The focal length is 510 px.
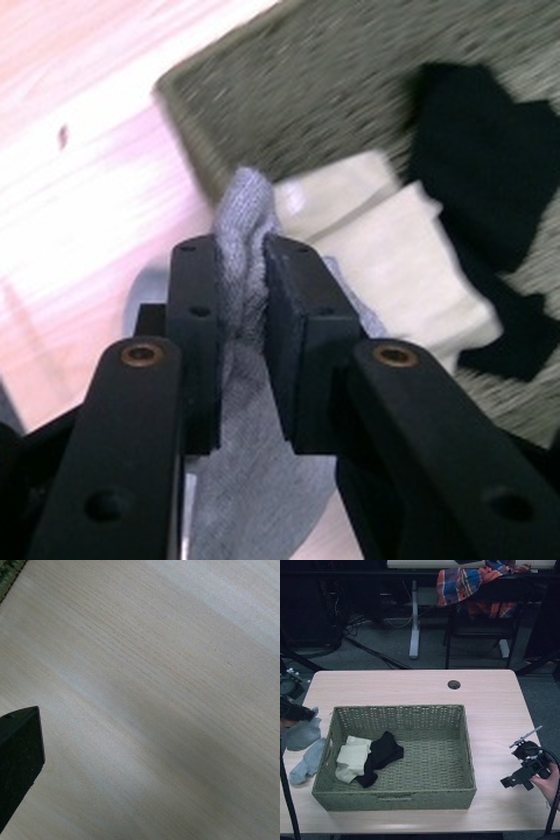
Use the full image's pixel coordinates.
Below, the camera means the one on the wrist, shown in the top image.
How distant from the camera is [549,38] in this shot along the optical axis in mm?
330

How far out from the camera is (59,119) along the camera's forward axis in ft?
1.038

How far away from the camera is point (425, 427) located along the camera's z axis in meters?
0.063

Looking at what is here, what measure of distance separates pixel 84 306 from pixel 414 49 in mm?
258

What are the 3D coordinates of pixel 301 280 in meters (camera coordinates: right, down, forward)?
(0.004, 0.000, 0.095)

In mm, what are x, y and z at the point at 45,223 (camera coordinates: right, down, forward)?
(-152, -37, 311)

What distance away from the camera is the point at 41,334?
304mm

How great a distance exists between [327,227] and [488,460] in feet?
0.778

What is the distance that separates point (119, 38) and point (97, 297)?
0.172m

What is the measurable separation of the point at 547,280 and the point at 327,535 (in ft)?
0.636

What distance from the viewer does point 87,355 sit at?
0.304 m

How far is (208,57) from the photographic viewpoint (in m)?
0.205

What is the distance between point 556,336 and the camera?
28.0cm

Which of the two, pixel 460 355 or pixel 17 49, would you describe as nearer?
pixel 460 355

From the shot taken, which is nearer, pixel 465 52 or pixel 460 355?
pixel 460 355

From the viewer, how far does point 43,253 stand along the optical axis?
30.9 centimetres

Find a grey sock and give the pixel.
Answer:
(245, 220)
